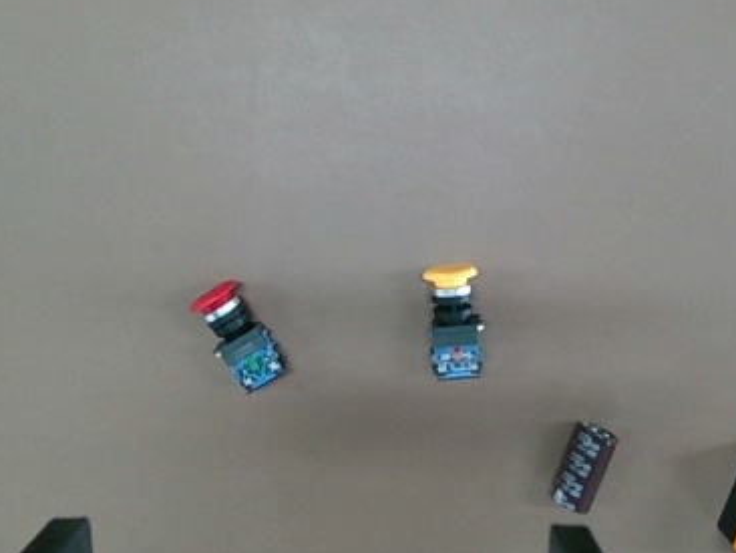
The distance between the camera and the spot at pixel (562, 248) comes out to 0.574 m.
In camera coordinates, the spot at pixel (724, 139) has a depth of 0.559 m.
In this image, the depth of the spot at pixel (588, 11) is roughly 0.550 m.
The distance between the lens and the spot at pixel (604, 244) is 0.573 m.
Looking through the camera, the spot at pixel (286, 105) is about 0.567 m away.
